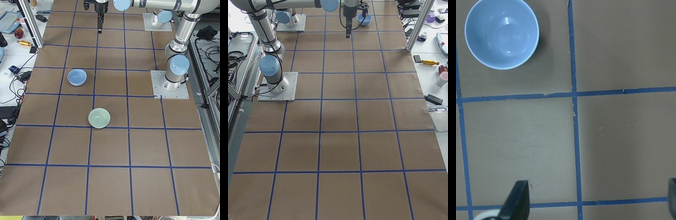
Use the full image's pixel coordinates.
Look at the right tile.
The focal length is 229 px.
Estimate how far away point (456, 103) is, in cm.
48.2
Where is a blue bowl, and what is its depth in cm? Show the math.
Position in the image: (502, 31)
Endpoints: (475, 57), (528, 4)
Span in pixels = √((528 − 475)² + (57 − 4)²) = 75 px
Physical span ≈ 13.6 cm
Depth = focal length × physical span ÷ span in pixels = 229 × 13.6 ÷ 75 = 41.5 cm
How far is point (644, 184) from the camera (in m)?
0.495
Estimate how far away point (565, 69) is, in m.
0.473
